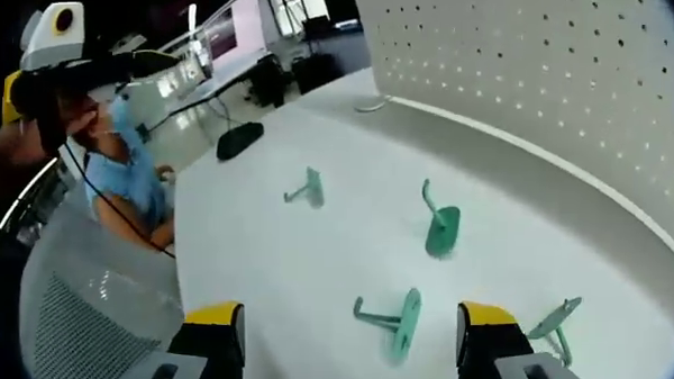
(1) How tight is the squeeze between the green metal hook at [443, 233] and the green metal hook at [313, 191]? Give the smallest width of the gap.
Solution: 4.0in.
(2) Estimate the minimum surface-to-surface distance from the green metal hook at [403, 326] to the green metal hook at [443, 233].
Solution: 1.5in.
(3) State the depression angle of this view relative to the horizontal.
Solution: 39°.
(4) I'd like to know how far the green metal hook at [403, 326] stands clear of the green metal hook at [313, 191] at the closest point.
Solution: 4.4in.
